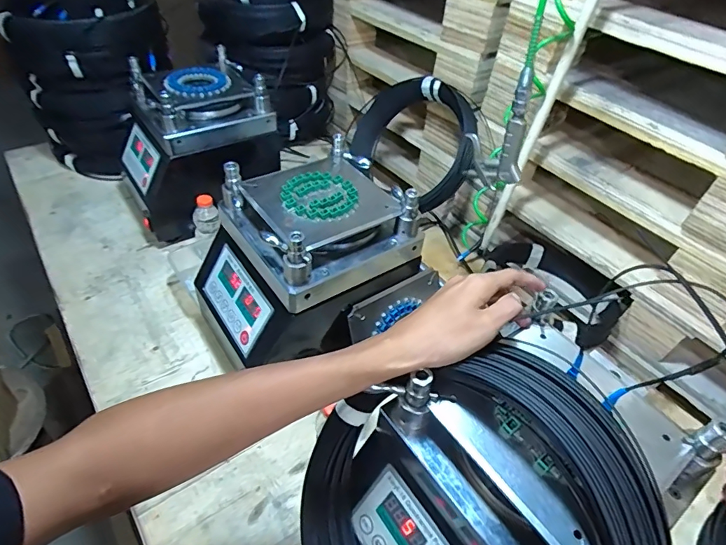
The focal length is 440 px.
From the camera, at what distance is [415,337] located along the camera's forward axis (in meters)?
0.368

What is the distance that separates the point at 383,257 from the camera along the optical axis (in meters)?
0.590

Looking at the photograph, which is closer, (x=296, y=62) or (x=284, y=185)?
(x=284, y=185)

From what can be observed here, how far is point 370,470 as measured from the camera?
0.460m

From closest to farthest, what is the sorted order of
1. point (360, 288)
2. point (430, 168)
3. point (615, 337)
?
point (360, 288)
point (615, 337)
point (430, 168)

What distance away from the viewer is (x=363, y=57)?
118.2 centimetres

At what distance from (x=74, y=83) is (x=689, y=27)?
1.084 metres

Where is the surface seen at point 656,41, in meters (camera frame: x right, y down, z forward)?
(0.432, -0.340, 0.645)

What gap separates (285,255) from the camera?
51.4cm

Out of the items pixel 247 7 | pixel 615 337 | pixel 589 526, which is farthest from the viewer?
pixel 247 7

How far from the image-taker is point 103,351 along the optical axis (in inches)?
27.75

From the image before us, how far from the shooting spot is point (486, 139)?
951mm

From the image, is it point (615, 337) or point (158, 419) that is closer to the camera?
point (158, 419)

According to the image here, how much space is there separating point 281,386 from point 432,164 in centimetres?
91.3

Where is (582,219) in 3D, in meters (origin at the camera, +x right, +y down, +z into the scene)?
(0.458, -0.111, 0.917)

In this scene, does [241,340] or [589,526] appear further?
[241,340]

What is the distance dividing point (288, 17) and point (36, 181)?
0.684 meters

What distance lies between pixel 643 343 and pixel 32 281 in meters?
1.995

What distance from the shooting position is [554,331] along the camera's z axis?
1.501 feet

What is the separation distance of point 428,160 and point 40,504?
1.038 meters

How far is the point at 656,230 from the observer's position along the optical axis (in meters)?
0.727

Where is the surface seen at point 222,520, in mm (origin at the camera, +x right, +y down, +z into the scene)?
(-175, 311, 549)

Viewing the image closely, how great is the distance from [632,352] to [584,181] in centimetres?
33.7
